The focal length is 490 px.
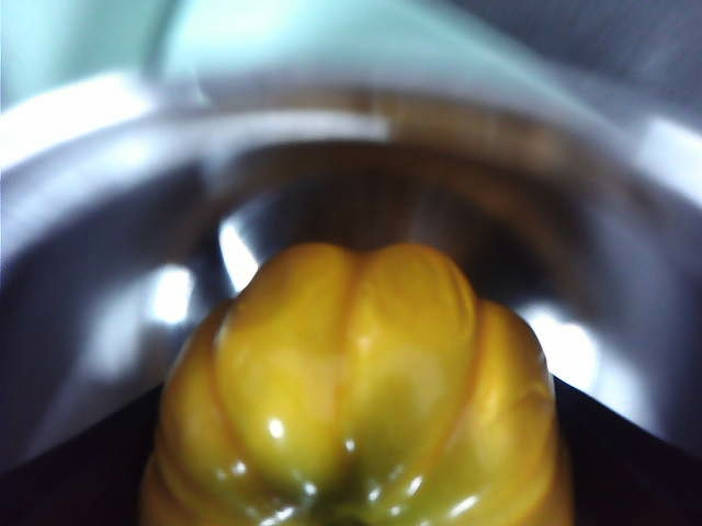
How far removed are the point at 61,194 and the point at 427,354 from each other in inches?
4.03

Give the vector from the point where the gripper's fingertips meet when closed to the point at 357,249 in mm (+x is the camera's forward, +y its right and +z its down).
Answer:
(12, -2, -33)

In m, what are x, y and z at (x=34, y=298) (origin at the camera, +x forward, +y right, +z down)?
(0.126, -0.082, 0.009)

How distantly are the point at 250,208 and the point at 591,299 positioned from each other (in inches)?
3.70

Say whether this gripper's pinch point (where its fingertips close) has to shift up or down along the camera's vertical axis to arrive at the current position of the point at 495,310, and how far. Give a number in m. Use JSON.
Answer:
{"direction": "up", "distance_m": 0.021}

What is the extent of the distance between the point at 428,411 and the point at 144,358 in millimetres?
107

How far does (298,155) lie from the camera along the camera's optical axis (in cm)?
12.5

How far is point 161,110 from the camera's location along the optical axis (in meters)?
0.12

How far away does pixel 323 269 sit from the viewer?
0.08 metres

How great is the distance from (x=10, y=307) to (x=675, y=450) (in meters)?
0.15

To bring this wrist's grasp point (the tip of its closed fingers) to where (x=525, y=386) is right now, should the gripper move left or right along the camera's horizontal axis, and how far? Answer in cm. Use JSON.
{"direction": "right", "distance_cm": 2.5}

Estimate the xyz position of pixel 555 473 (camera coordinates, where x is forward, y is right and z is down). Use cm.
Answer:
(7.8, 3.0, 3.3)

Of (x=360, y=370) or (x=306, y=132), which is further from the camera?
(x=306, y=132)

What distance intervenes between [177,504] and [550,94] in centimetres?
10.7

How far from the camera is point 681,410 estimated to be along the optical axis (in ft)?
0.44

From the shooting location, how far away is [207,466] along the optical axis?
65 millimetres

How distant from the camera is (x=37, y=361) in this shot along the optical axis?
133 mm

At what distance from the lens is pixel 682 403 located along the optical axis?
0.13 meters

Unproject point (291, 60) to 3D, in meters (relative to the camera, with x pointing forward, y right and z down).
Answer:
(0.118, -0.016, -0.048)

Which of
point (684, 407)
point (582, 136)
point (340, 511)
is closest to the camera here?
point (340, 511)

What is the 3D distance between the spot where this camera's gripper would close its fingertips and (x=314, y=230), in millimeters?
43

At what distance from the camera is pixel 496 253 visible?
132mm

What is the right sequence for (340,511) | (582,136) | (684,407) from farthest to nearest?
(684,407), (582,136), (340,511)

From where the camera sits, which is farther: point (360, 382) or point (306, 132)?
point (306, 132)

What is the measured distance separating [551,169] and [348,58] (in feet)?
0.18

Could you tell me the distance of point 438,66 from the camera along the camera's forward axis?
0.12 meters

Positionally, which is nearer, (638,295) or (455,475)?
(455,475)
